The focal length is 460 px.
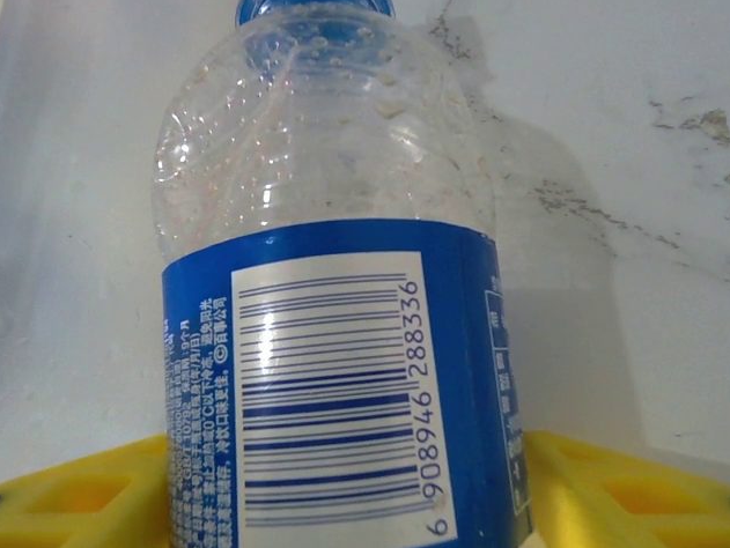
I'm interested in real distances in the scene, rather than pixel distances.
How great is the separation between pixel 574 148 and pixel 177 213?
0.084m

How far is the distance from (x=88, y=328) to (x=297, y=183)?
109mm

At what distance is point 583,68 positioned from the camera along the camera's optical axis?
10.3 cm

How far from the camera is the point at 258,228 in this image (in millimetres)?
60

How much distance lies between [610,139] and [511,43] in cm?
3.3

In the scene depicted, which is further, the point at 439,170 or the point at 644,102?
the point at 644,102

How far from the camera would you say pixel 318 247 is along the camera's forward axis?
0.190ft

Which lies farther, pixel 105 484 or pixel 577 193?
pixel 577 193

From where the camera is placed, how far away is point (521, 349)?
0.324 ft

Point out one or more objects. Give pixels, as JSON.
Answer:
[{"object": "clear bottle", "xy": [332, 343]}]

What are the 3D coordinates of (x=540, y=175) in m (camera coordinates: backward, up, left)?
(-0.103, 0.022, -0.040)

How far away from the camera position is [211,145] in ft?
0.235

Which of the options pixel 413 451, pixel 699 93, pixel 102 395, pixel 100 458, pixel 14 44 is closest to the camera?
pixel 413 451

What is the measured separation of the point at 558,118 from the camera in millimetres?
103

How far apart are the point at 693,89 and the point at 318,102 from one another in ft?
0.267

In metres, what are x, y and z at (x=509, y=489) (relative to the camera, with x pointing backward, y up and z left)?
(-0.063, -0.030, -0.020)

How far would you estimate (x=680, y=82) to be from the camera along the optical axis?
0.317ft

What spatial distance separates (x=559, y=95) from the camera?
10.4 cm
